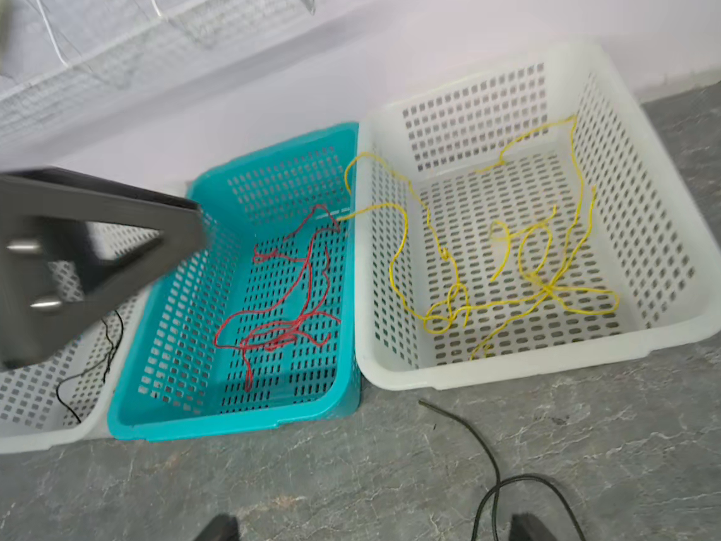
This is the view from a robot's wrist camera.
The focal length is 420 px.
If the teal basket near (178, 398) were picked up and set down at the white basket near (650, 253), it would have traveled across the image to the right.
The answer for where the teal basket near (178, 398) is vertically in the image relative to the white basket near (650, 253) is down.
